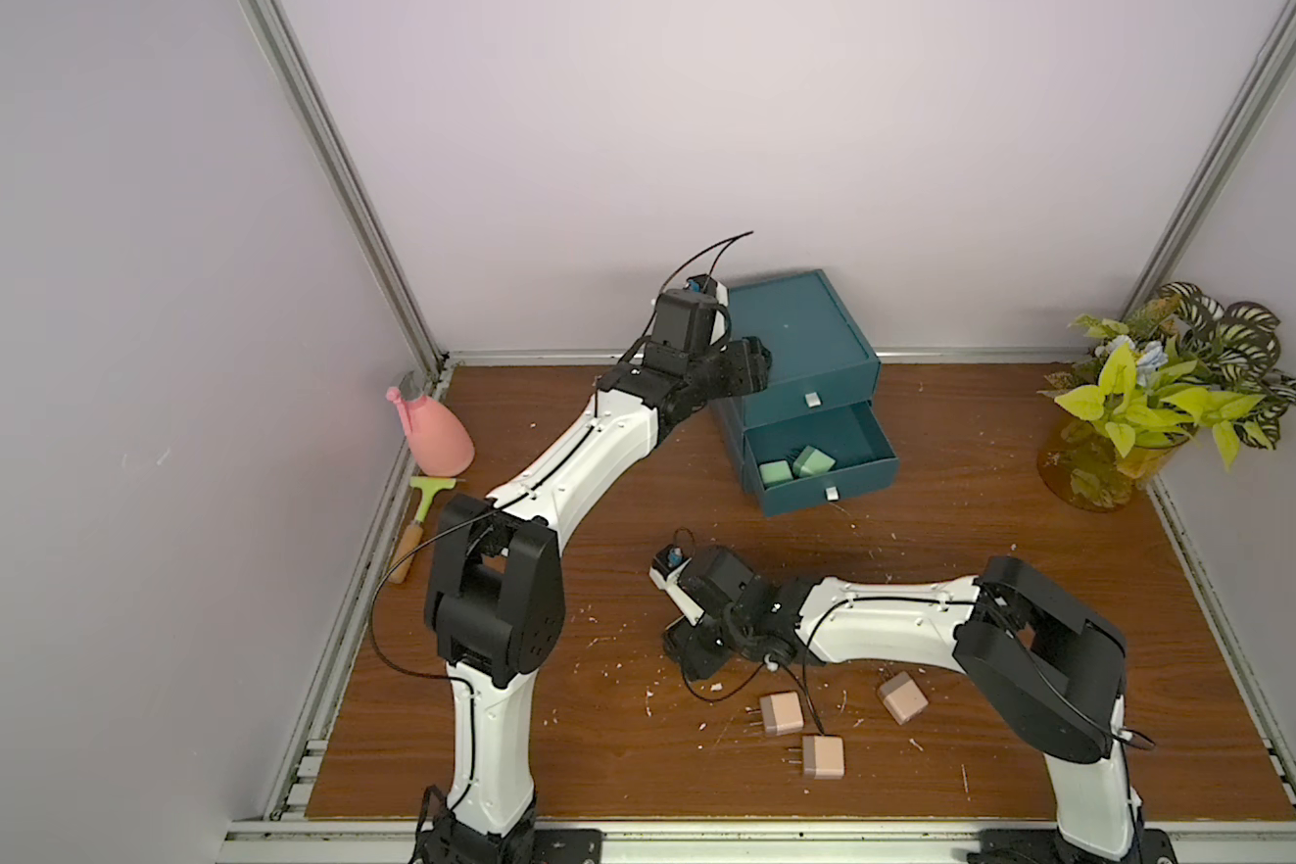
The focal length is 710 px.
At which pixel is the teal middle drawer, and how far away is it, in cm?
(866, 467), 90.1 cm
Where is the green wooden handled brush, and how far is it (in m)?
(424, 483), 1.081 m
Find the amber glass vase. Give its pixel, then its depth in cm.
(1109, 447), 79.9 cm
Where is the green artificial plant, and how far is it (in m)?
(1189, 360), 0.869 m
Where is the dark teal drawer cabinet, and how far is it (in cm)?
(813, 429), 91.8 cm
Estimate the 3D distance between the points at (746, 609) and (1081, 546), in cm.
56.8
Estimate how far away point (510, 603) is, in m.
0.52
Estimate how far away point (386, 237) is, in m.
1.09
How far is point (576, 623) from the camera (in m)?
0.93
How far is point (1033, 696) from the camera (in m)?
0.48
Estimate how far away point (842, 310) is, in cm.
98.7
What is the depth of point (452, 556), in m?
0.54
